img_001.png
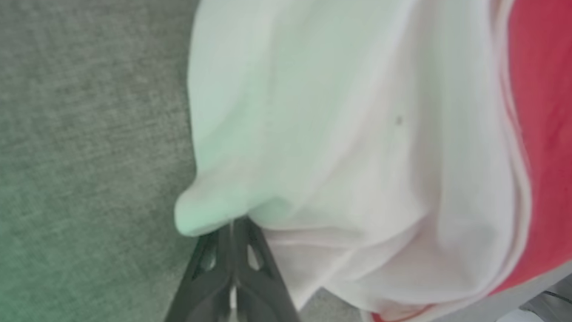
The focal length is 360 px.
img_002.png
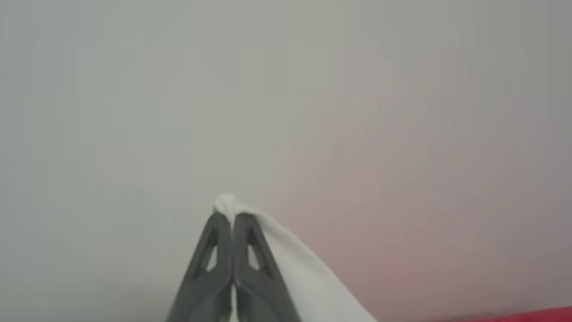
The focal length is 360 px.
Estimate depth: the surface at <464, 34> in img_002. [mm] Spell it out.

three hundred seven millimetres

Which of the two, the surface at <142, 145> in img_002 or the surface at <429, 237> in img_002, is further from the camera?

the surface at <429, 237> in img_002

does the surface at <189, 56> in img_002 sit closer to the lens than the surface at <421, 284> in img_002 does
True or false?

true

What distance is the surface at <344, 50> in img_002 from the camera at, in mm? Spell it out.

two hundred eighty-six millimetres

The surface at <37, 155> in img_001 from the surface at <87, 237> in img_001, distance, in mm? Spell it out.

nineteen millimetres

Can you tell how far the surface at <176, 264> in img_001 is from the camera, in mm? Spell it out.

eighty millimetres

